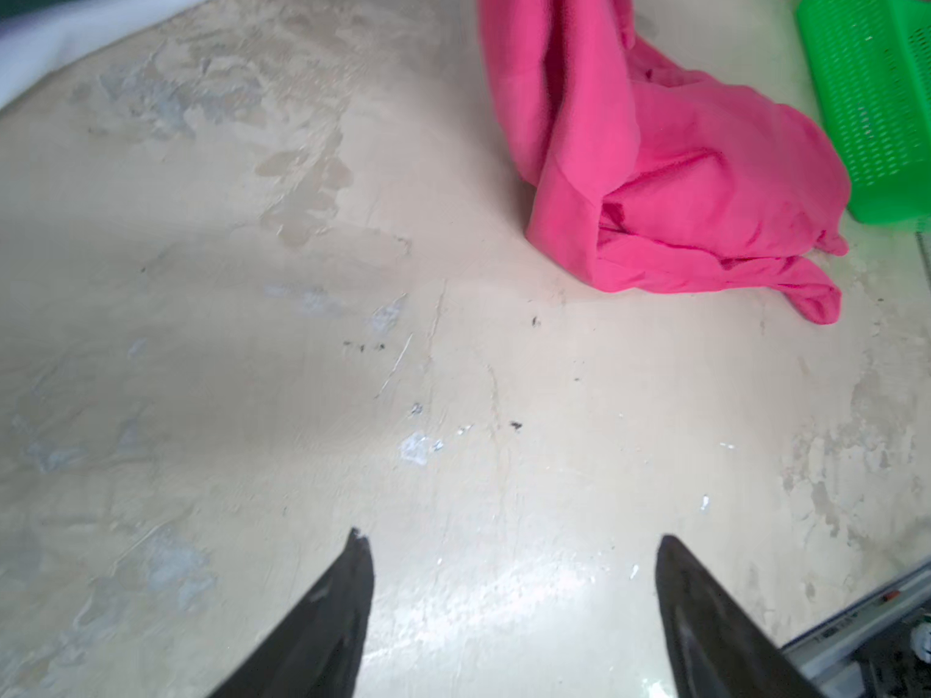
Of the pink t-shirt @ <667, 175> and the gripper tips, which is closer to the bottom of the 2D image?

The gripper tips are nearer the bottom of the 2D image than the pink t-shirt @ <667, 175>.

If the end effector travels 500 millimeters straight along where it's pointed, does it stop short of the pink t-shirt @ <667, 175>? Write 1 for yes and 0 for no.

0

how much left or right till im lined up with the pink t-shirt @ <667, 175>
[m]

Approximately 0.114 meters to the right.

